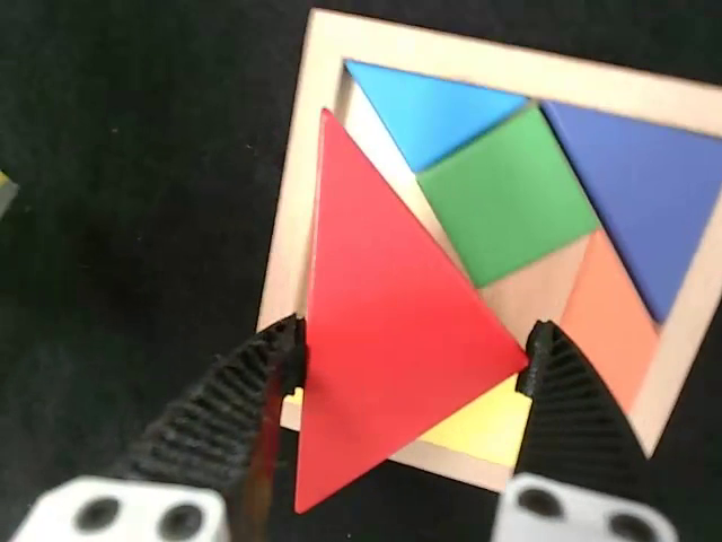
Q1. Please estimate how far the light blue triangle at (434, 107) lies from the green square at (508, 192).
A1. ~3.0 cm.

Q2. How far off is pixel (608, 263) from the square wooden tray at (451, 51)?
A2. ~7.1 cm.

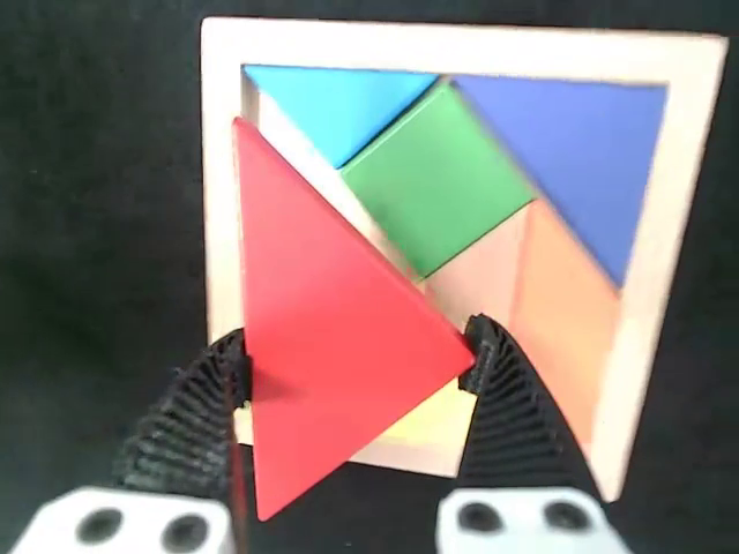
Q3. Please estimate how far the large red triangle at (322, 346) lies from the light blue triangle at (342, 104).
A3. ~6.2 cm.

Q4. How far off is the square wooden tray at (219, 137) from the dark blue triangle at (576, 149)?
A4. ~9.4 cm.

